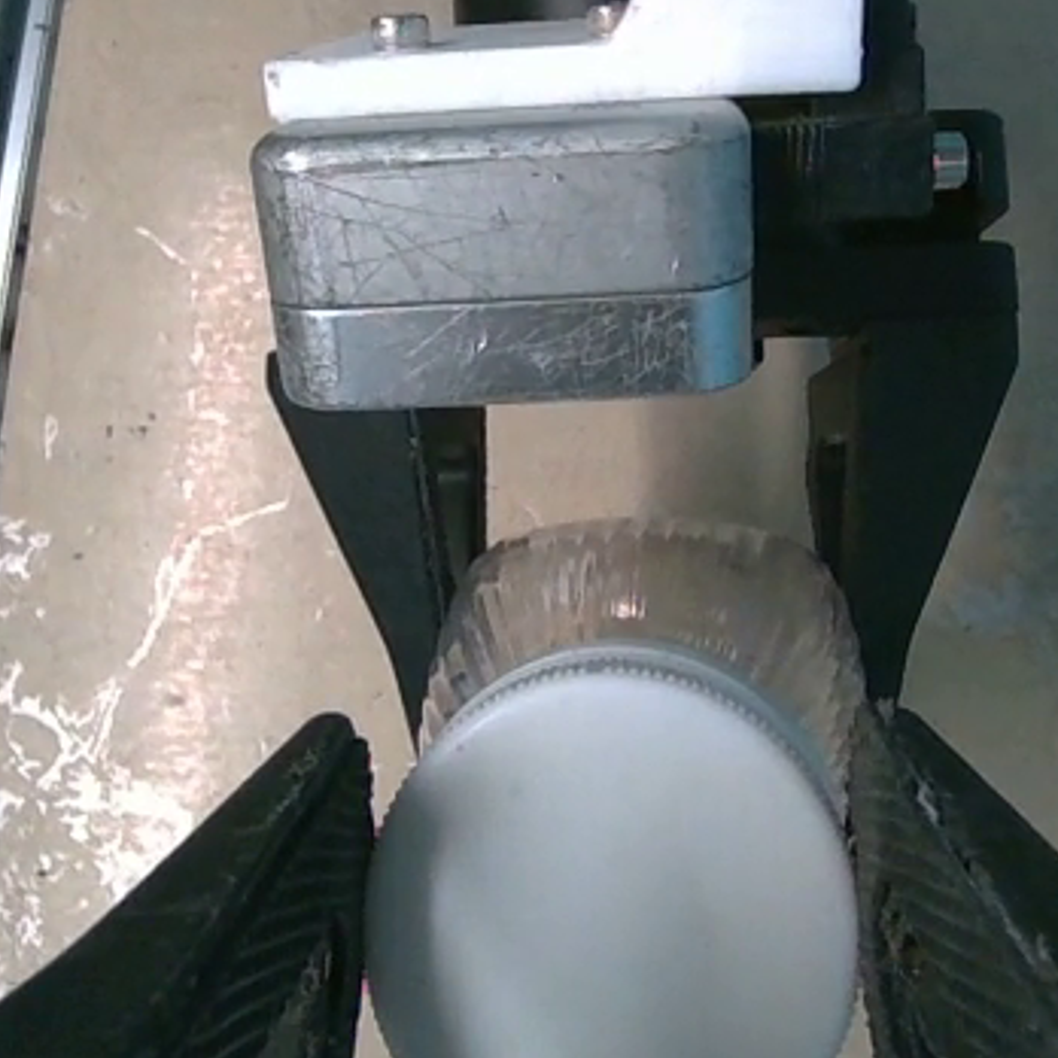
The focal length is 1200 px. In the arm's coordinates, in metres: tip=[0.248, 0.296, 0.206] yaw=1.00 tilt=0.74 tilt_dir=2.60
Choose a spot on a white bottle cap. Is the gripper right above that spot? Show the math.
White bottle cap: pixel (609, 867)
Where the gripper would land: (611, 775)
Offset right in the picture ≈ 0.000 m
Offset up in the picture ≈ -0.006 m
Picture right, in the arm's axes = (cos(yaw), sin(yaw)) = (cos(1.00), sin(1.00)) = (0.540, 0.841)
Picture up, in the arm's axes = (-sin(yaw), cos(yaw)) = (-0.841, 0.540)
Move = offset right × picture right + offset up × picture up = 0.000 × (0.540, 0.841) + (-0.006) × (-0.841, 0.540) = (0.005, -0.003) m
New position = tip + move = (0.248, 0.296) + (0.005, -0.003) = (0.253, 0.293) m
Distance to move = √(0.005² + (-0.003)²) = 0.006 m
Lined up (within 0.02 m)? 0.006 < 0.02, so yes
